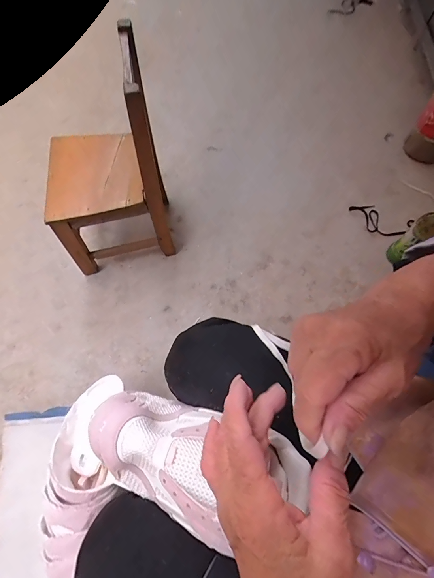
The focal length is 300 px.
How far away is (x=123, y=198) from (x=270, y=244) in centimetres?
44.9

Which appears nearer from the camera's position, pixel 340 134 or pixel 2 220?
pixel 2 220

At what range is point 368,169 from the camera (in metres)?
1.114

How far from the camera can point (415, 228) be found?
31.32 inches

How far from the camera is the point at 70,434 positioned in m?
0.583

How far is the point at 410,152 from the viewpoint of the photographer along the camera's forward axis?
45.07 inches

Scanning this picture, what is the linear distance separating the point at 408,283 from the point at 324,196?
940 millimetres

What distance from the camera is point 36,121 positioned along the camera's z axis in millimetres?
1087

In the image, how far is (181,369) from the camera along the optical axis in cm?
36.3

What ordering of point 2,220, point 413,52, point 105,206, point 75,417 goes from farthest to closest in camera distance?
point 413,52 → point 2,220 → point 105,206 → point 75,417

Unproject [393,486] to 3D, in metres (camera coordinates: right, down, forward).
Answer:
(0.132, 0.148, 0.226)

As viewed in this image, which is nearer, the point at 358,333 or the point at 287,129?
the point at 358,333

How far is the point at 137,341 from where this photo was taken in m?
0.803

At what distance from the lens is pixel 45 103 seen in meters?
1.071

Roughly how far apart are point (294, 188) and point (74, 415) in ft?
3.292

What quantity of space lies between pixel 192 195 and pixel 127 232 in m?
0.239

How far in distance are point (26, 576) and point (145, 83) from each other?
1556mm

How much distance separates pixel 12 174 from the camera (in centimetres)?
105.9

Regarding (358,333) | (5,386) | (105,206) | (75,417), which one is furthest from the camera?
(5,386)

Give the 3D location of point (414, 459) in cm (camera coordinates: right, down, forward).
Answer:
(15.4, 13.3, 23.5)

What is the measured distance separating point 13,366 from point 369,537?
0.849 m

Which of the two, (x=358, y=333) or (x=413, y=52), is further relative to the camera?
(x=413, y=52)

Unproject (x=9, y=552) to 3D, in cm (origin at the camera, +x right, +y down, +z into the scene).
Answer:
(-41.6, 52.9, 60.5)
